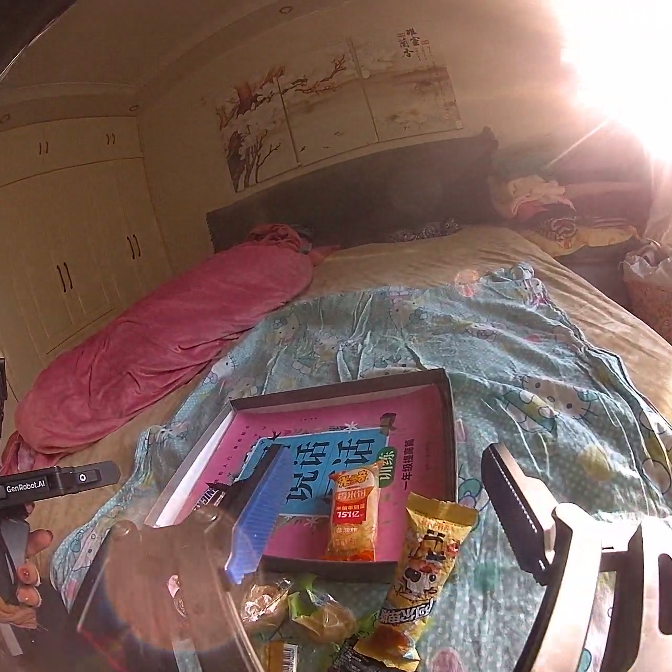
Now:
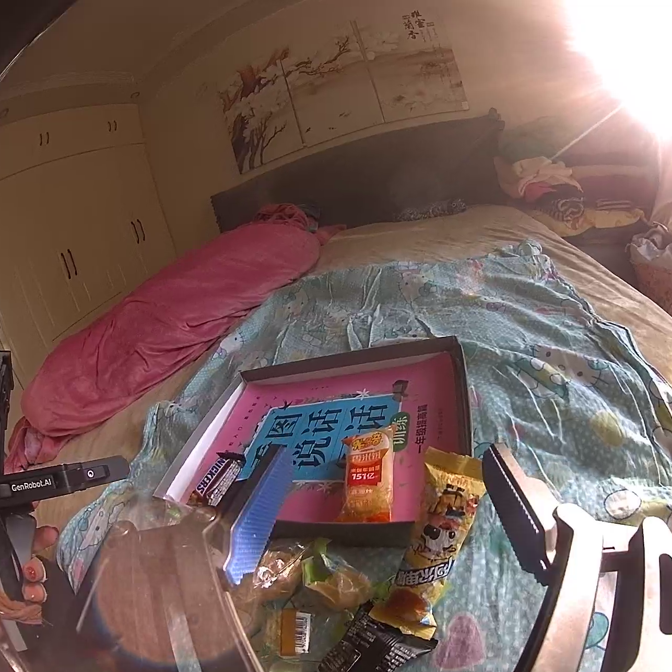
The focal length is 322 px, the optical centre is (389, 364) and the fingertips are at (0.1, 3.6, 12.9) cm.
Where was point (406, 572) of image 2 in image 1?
[389, 611]
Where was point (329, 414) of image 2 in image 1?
[317, 447]
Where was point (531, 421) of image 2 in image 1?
[518, 457]
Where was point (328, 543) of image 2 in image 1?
[314, 578]
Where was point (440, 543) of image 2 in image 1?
[421, 585]
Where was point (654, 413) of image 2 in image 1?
[644, 445]
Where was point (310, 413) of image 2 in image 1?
[299, 445]
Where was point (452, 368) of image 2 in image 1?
[440, 401]
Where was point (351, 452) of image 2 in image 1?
[337, 489]
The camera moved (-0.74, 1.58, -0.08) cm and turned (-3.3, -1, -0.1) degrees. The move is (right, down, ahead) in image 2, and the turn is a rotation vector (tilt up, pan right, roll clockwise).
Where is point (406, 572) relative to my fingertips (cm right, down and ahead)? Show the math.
Match in image 1: (389, 611)
Lens distortion: too large to triangulate
Depth by eye ≈ 15.0 cm
Right of the camera ≈ 0.9 cm
Down from the camera ≈ 11.5 cm
From the fingertips = (right, down, depth) - fingertips = (0.9, 11.5, 15.0) - (0.1, 3.6, 12.9) = (0.8, 7.9, 2.1) cm
Between the fingers? no
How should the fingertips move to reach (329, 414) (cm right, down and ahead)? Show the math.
Match in image 1: (317, 447)
Lens distortion: too large to triangulate
Depth by eye ≈ 33.8 cm
Right of the camera ≈ -6.4 cm
Down from the camera ≈ 5.4 cm
From the fingertips = (right, down, depth) - fingertips = (-6.4, 5.4, 33.8) - (0.1, 3.6, 12.9) = (-6.5, 1.8, 20.9) cm
Between the fingers? no
